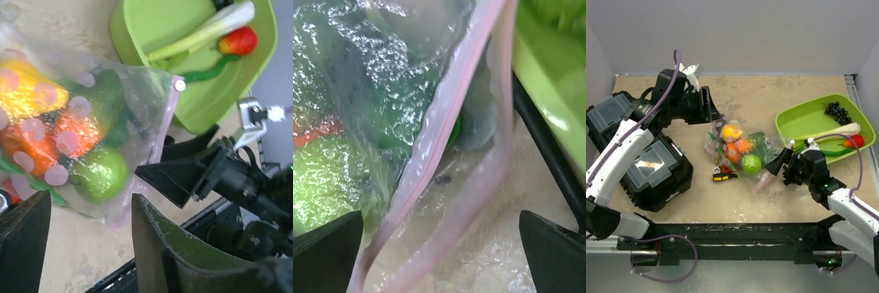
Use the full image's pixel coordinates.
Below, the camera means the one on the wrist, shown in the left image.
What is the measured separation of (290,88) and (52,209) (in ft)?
1.996

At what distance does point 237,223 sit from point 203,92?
0.307 meters

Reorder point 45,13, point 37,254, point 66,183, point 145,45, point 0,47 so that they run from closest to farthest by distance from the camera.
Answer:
point 37,254 < point 0,47 < point 66,183 < point 45,13 < point 145,45

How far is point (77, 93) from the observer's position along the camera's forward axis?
1.064ft

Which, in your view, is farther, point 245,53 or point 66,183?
point 245,53

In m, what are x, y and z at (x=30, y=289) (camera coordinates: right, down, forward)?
(-0.042, 0.053, 0.102)

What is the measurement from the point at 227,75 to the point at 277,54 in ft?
0.574

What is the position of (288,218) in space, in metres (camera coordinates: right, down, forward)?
(0.181, 0.093, 0.406)

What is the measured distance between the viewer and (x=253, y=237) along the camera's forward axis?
1.784 feet

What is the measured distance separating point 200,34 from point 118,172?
1.048 ft

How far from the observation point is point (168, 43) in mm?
555

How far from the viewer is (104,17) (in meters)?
0.472

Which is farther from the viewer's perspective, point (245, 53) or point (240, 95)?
point (245, 53)

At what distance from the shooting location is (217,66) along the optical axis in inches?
25.01

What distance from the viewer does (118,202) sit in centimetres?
41.1

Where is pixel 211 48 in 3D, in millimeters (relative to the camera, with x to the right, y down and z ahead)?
(130, -203, 633)

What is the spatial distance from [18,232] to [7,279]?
0.046ft

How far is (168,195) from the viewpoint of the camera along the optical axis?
0.397m

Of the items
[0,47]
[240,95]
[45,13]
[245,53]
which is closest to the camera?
[0,47]

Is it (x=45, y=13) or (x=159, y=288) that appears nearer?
(x=159, y=288)

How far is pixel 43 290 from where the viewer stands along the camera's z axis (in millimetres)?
416

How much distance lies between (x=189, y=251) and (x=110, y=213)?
0.348 metres

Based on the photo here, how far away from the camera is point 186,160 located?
0.386 meters
